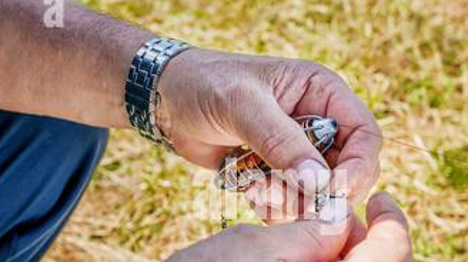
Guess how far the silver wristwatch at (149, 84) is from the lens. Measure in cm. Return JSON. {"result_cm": 69.8}
